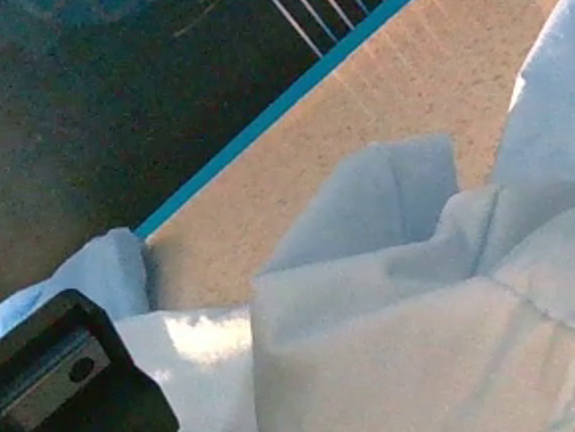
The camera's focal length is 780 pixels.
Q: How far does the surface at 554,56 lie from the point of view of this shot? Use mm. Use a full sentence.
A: The depth of the surface at 554,56 is 307mm.
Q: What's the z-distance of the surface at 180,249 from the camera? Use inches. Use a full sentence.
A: The range from the camera to the surface at 180,249 is 23.0in.
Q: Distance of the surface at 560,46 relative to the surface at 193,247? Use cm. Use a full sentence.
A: The Euclidean distance from the surface at 193,247 to the surface at 560,46 measures 32.4cm.
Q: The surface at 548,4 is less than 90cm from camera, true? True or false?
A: True
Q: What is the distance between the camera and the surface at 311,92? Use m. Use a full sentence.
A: Measured from the camera, the surface at 311,92 is 0.634m away.
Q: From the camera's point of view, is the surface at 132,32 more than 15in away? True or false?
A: True
